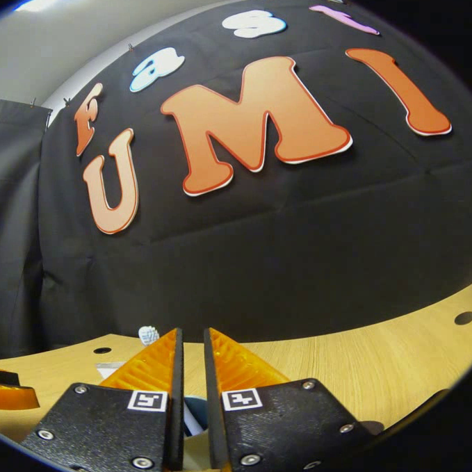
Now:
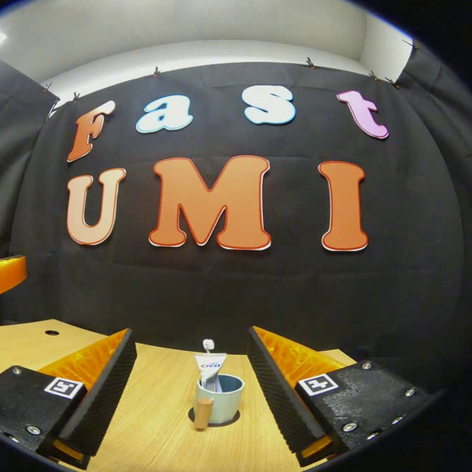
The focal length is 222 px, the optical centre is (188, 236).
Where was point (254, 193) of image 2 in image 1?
[294, 87]
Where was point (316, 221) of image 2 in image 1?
[386, 103]
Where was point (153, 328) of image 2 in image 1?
[234, 316]
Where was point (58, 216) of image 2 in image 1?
[84, 214]
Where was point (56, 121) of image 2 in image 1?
[56, 127]
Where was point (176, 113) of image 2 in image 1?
[166, 61]
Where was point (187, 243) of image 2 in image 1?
[237, 176]
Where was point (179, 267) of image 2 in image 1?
[240, 214]
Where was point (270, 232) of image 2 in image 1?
[342, 125]
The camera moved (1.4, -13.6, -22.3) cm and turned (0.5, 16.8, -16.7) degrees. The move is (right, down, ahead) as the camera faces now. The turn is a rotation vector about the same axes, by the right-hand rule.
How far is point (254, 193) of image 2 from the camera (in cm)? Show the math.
Same point in image 1: (294, 87)
Lens distortion: too large to triangulate
Depth by eye ~ 60.5 cm
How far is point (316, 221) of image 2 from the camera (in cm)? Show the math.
Same point in image 1: (386, 103)
Lens distortion: too large to triangulate
Depth by eye ~ 55.3 cm
